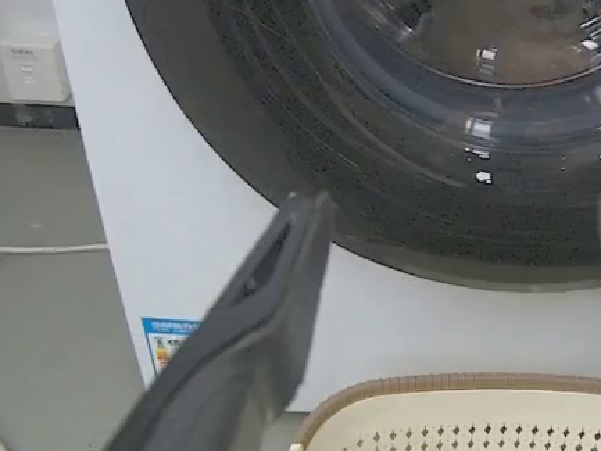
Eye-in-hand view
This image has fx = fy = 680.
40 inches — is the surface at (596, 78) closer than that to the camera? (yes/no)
yes
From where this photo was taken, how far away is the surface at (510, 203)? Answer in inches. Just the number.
16.9
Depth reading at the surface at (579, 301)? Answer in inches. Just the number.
20.3
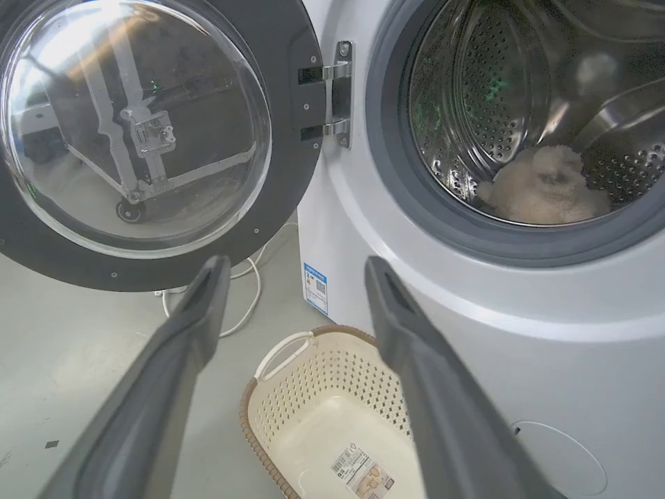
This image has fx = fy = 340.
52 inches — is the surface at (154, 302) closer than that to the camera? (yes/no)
yes
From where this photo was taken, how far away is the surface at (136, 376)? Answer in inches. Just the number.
3.1
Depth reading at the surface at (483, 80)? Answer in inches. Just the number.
26.1
